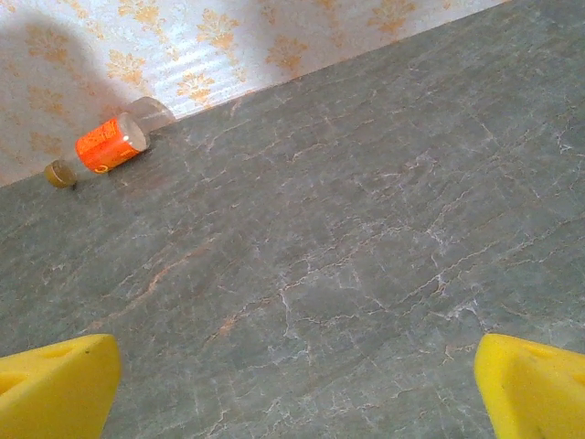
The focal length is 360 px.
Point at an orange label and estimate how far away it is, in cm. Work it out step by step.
Pixel: (104, 148)
Opposite edges: (94, 130), (115, 165)
Size in pixels = sqrt((115 - 94)**2 + (165 - 130)**2) = 41 px
True size ~ 5.5 cm
Distance = focal length * true size / size in pixels = 360 * 5.5 / 41 = 48.3 cm
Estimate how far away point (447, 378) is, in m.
0.255
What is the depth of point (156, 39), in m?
0.464
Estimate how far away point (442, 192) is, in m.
0.336
